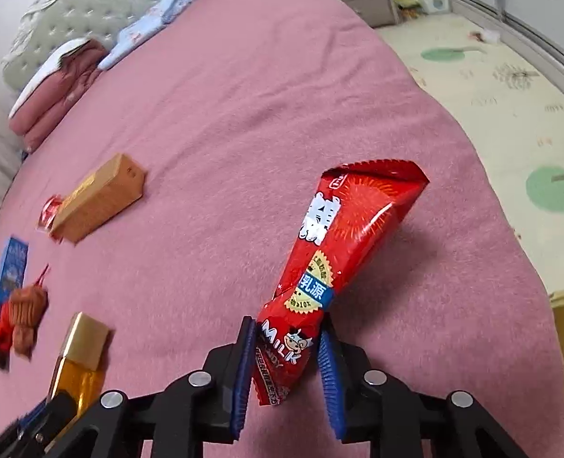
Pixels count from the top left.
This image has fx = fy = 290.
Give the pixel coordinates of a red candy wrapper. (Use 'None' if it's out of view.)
column 333, row 264
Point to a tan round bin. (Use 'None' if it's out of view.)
None
